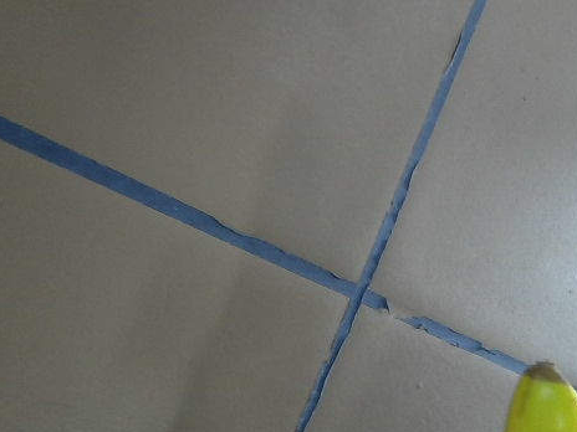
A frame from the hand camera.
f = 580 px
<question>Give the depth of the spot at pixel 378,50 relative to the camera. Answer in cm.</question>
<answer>37</answer>
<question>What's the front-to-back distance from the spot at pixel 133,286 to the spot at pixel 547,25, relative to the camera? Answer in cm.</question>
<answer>13</answer>
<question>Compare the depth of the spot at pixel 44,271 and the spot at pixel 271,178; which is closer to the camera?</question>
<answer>spot at pixel 44,271</answer>
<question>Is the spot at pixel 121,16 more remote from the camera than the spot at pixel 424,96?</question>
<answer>No</answer>
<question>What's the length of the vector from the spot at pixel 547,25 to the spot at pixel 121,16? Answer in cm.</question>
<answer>32</answer>
